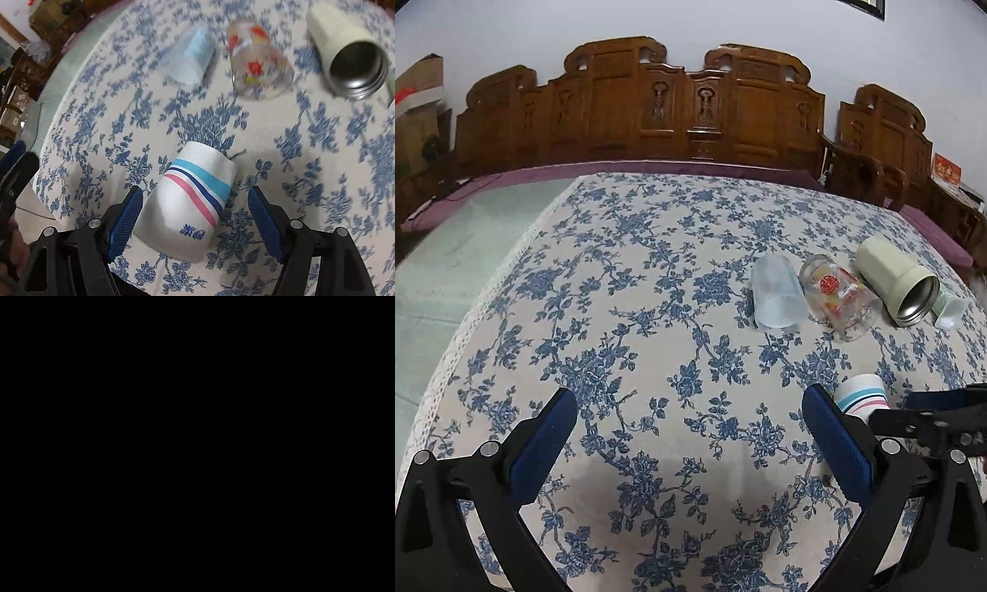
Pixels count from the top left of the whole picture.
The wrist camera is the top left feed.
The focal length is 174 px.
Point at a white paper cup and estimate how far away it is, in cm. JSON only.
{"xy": [189, 202], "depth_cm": 11.6}
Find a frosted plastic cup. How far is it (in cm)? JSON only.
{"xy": [189, 59], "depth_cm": 17.9}
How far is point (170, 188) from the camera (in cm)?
12.0
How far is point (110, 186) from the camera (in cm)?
20.9
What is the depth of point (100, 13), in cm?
108.5
